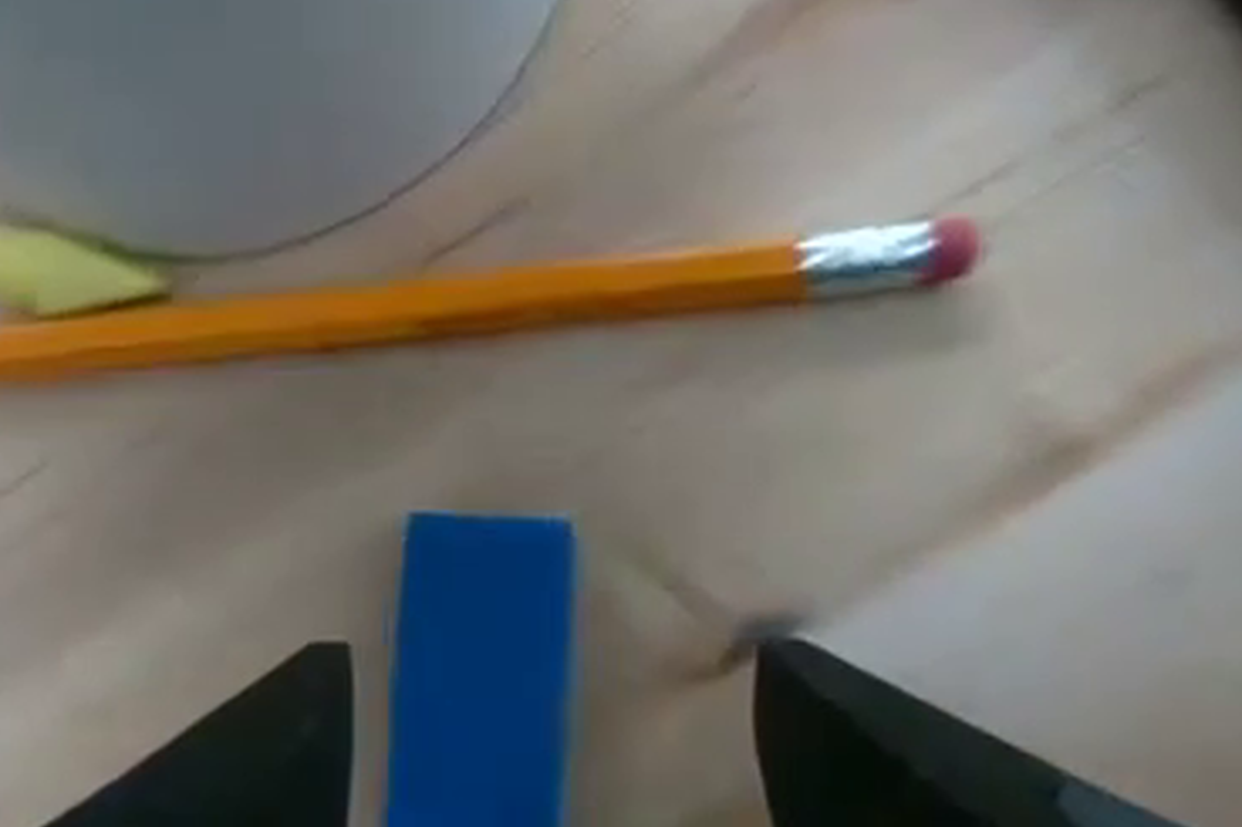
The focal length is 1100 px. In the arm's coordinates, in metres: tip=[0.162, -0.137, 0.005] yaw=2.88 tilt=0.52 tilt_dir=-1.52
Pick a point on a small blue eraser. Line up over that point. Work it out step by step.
Small blue eraser: pixel (484, 727)
Where the gripper would land: (578, 676)
Error right in the image ≈ -0.011 m
Error up in the image ≈ -0.006 m
Image right, in the arm's axes = (cos(yaw), sin(yaw)) = (cos(2.88), sin(2.88)) = (-0.966, 0.259)
Image up, in the arm's axes = (-sin(yaw), cos(yaw)) = (-0.259, -0.966)
Move = error right · image right + error up · image up = -0.011 · (-0.966, 0.259) + (-0.006) · (-0.259, -0.966) = (0.012, 0.003) m
Goal = tip + move = (0.162, -0.137) + (0.012, 0.003) = (0.174, -0.134) m
Length of the move = √(0.012² + 0.003²) = 0.012 m
Already lined up (within 0.02 m)? 0.012 < 0.02, so yes
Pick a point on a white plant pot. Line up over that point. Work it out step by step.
White plant pot: pixel (109, 25)
Where the gripper would land: (578, 676)
Error right in the image ≈ -0.035 m
Error up in the image ≈ 0.055 m
Image right, in the arm's axes = (cos(yaw), sin(yaw)) = (cos(2.88), sin(2.88)) = (-0.966, 0.259)
Image up, in the arm's axes = (-sin(yaw), cos(yaw)) = (-0.259, -0.966)
Move = error right · image right + error up · image up = -0.035 · (-0.966, 0.259) + 0.055 · (-0.259, -0.966) = (0.020, -0.062) m
Goal = tip + move = (0.162, -0.137) + (0.020, -0.062) = (0.182, -0.199) m
Length of the move = √(0.020² + (-0.062)²) = 0.065 m
Already lined up (within 0.02 m)? 0.065 ≥ 0.02, so no
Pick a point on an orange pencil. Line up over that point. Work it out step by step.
Orange pencil: pixel (275, 315)
Where the gripper would land: (578, 676)
Error right in the image ≈ -0.036 m
Error up in the image ≈ 0.043 m
Image right, in the arm's axes = (cos(yaw), sin(yaw)) = (cos(2.88), sin(2.88)) = (-0.966, 0.259)
Image up, in the arm's axes = (-sin(yaw), cos(yaw)) = (-0.259, -0.966)
Move = error right · image right + error up · image up = -0.036 · (-0.966, 0.259) + 0.043 · (-0.259, -0.966) = (0.024, -0.051) m
Goal = tip + move = (0.162, -0.137) + (0.024, -0.051) = (0.186, -0.188) m
Length of the move = √(0.024² + (-0.051)²) = 0.056 m
Already lined up (within 0.02 m)? 0.056 ≥ 0.02, so no
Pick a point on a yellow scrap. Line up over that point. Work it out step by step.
Yellow scrap: pixel (65, 271)
Where the gripper would land: (578, 676)
Error right in the image ≈ -0.065 m
Error up in the image ≈ 0.050 m
Image right, in the arm's axes = (cos(yaw), sin(yaw)) = (cos(2.88), sin(2.88)) = (-0.966, 0.259)
Image up, in the arm's axes = (-sin(yaw), cos(yaw)) = (-0.259, -0.966)
Move = error right · image right + error up · image up = -0.065 · (-0.966, 0.259) + 0.050 · (-0.259, -0.966) = (0.050, -0.065) m
Goal = tip + move = (0.162, -0.137) + (0.050, -0.065) = (0.212, -0.202) m
Length of the move = √(0.050² + (-0.065)²) = 0.082 m
Already lined up (within 0.02 m)? 0.082 ≥ 0.02, so no
